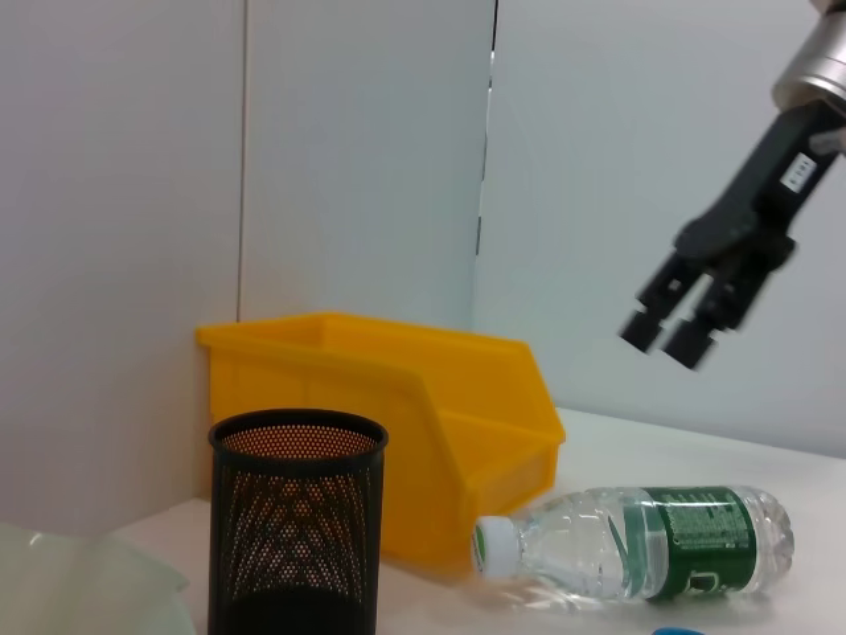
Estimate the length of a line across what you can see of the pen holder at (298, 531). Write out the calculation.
Actual size ≈ 7.6 cm
Opposite edges: (210, 521), (379, 522)
Size in the image = √((379 - 210)² + (522 - 521)²) = 169 px
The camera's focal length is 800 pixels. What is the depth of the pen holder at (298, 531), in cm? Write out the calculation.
Distance from the camera = focal length × actual size / size in the image = 800 × 7.6 / 169 = 36.0 cm
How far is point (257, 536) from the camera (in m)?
0.348
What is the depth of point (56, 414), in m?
0.456
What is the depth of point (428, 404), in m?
0.444
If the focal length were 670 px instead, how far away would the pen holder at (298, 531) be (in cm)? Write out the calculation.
Distance from the camera = focal length × actual size / size in the image = 670 × 7.6 / 169 = 30.1 cm
